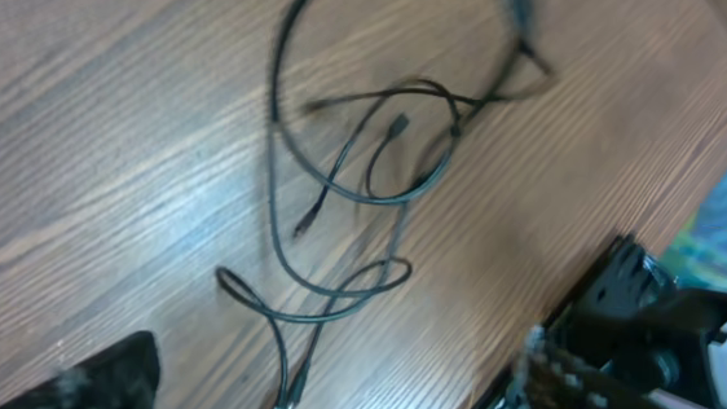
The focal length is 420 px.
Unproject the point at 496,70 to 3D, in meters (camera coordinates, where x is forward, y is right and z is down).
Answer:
(0.490, 0.152, -0.154)

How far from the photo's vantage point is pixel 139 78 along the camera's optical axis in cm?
36.0

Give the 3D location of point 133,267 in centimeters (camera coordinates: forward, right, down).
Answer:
(33.3, -18.7, 5.1)

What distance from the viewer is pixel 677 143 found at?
56.8cm

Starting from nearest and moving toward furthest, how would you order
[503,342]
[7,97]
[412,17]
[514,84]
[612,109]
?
[7,97]
[503,342]
[412,17]
[514,84]
[612,109]

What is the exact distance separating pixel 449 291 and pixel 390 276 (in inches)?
2.57

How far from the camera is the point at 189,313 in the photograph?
0.341 meters

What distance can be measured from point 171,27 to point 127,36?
38 mm

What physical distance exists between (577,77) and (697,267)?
2.307 feet

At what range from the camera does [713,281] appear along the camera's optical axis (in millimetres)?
943

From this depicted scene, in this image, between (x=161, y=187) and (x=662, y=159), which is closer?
(x=161, y=187)

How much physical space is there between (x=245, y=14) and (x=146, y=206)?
0.205 meters

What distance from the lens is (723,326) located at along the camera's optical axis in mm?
275

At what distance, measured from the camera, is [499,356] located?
16.84 inches

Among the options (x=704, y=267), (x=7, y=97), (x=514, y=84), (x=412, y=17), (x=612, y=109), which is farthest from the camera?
(x=704, y=267)

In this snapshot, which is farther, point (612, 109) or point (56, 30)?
point (612, 109)

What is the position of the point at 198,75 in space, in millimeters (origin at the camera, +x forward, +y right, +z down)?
(378, -150, -117)

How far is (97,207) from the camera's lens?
33.2 cm

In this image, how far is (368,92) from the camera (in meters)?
0.431

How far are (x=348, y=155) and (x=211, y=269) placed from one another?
165 millimetres

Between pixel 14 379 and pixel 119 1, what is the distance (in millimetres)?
319

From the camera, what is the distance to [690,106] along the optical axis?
23.20 inches

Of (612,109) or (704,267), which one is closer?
(612,109)
